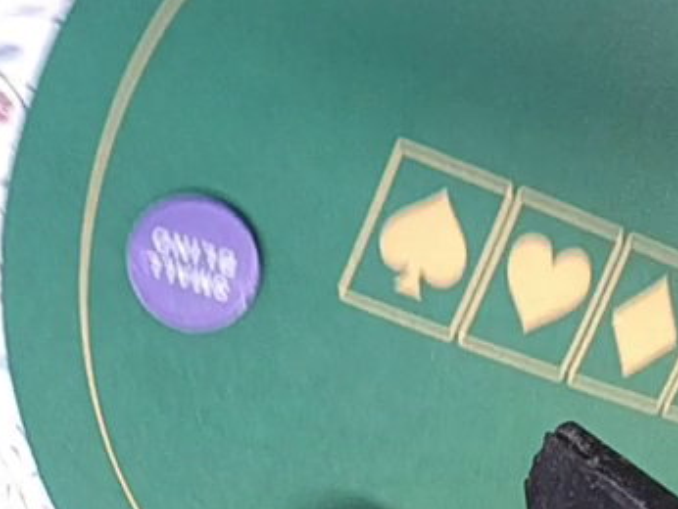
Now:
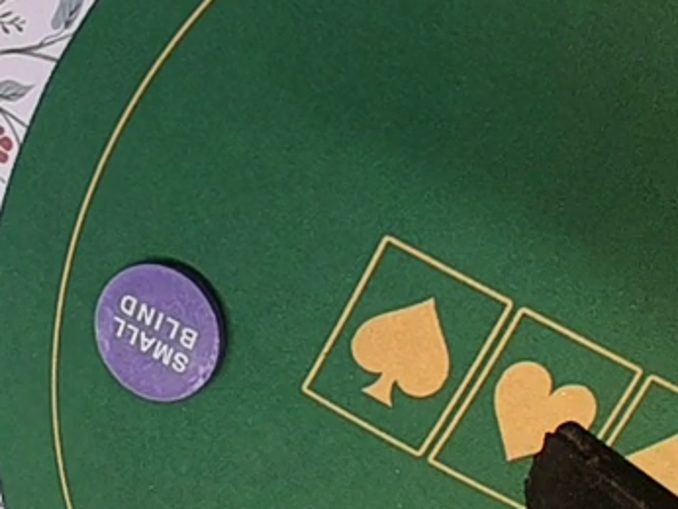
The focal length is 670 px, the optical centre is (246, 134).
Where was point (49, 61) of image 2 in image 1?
[47, 20]
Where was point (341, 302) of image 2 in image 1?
[364, 209]
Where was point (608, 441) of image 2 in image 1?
[604, 301]
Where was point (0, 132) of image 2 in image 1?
out of view
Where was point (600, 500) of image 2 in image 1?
on the gripper
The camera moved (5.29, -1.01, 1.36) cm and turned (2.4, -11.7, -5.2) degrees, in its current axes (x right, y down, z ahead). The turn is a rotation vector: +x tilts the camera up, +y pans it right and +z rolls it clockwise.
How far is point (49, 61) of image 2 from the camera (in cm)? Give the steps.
Match in image 1: (47, 20)
Lens distortion: too large to triangulate
Estimated depth: about 24.0 cm
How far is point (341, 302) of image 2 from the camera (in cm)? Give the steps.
Match in image 1: (364, 209)
Lens distortion: small
With the camera's turn undone = (364, 209) rotated by (-2.4, 11.7, 5.2) degrees = (504, 260)
Shift in x = 504 - 341 = 163 px
Pixels from centre = 504 - 246 = 258 px
Depth = (focal length * move right - pixels from centre * move ahead) / shift = (670 * 5.29 - 258 * 1.36) / 163 = (3544.3 - 350.88) / 163 = 3193.42 / 163 = 19.6 cm
